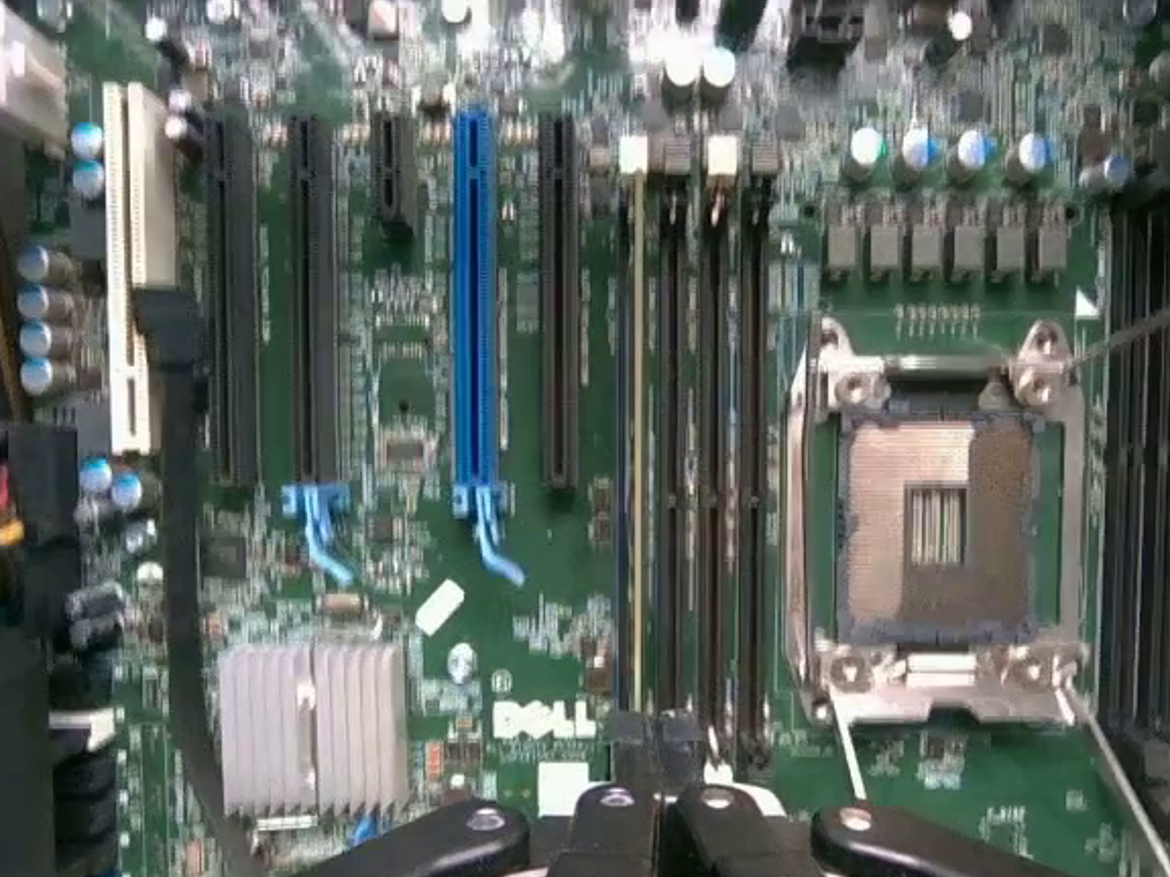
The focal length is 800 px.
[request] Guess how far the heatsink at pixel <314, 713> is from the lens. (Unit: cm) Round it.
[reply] 20 centimeters
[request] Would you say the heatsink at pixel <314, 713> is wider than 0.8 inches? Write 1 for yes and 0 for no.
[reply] 1
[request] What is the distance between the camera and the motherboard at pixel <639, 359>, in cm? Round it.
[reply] 20 centimeters
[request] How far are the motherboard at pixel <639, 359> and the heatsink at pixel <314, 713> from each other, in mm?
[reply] 121 millimeters
